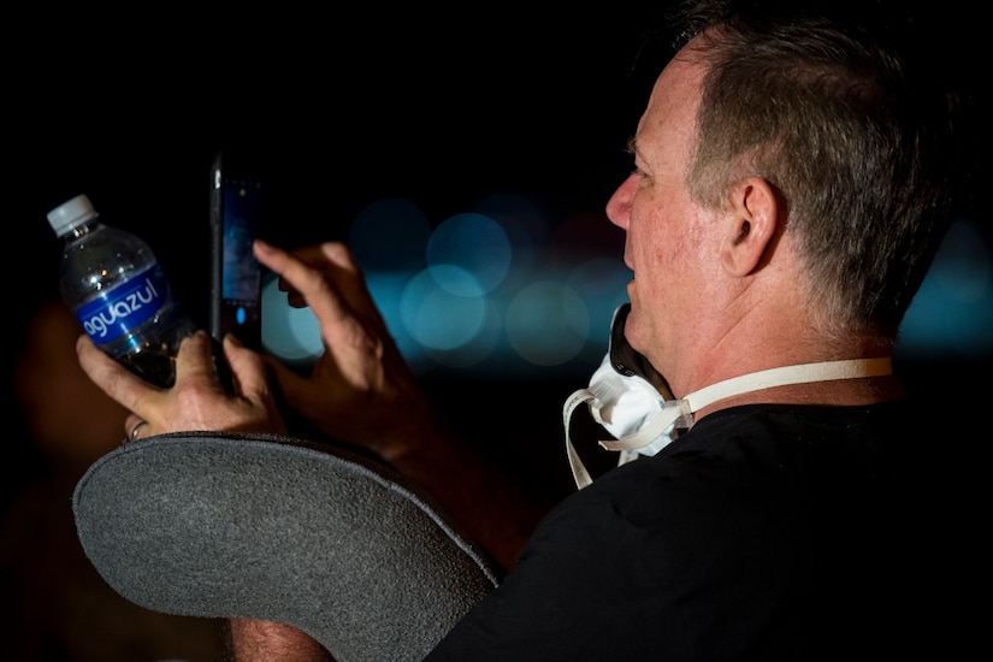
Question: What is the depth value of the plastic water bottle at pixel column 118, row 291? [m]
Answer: About 0.893 m

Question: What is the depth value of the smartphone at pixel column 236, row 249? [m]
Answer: About 0.949 m

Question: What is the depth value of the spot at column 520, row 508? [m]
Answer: About 1.109 m

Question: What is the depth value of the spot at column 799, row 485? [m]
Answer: About 0.708 m

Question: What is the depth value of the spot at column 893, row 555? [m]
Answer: About 0.716 m

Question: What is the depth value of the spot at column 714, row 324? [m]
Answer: About 0.815 m

